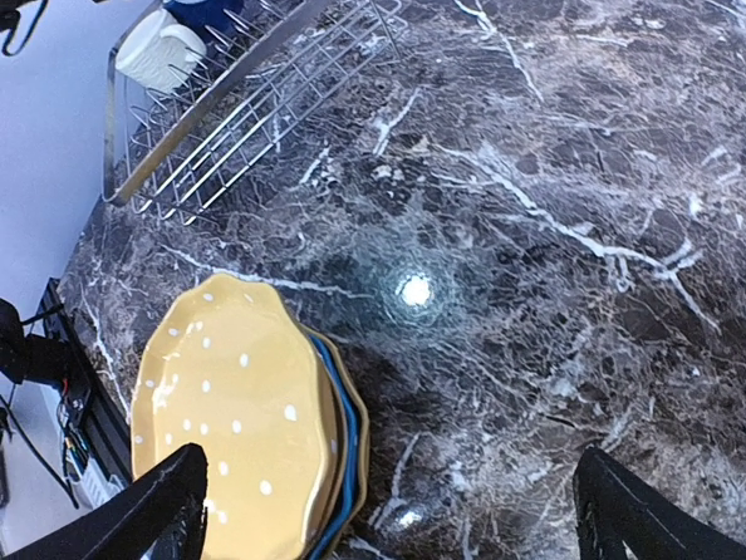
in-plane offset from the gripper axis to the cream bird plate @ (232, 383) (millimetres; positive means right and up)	-97, -87
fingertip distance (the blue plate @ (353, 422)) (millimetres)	135
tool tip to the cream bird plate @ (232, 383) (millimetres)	181
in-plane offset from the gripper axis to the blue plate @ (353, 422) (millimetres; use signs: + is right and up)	-21, -88
